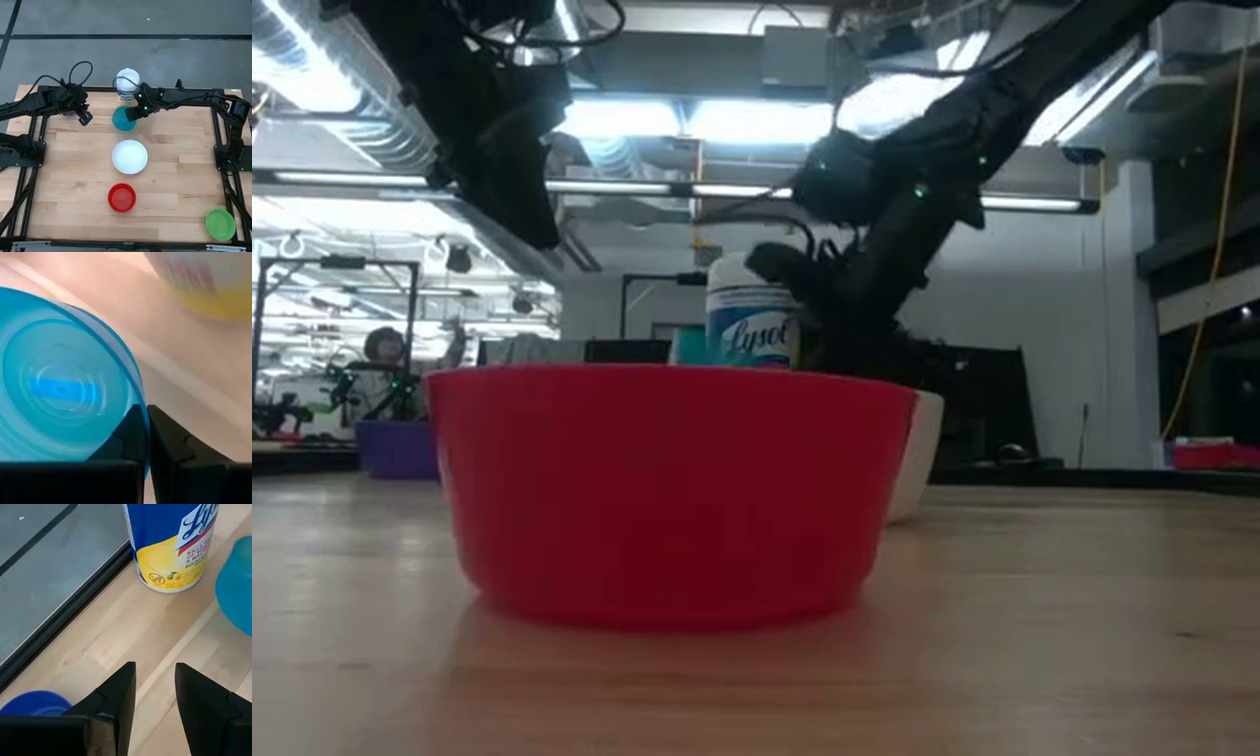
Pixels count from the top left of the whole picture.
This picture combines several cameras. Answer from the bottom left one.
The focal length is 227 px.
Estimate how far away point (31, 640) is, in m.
0.318
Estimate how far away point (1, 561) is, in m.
1.555
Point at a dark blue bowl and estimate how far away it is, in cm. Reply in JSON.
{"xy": [34, 703], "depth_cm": 26.7}
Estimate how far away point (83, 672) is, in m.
0.306
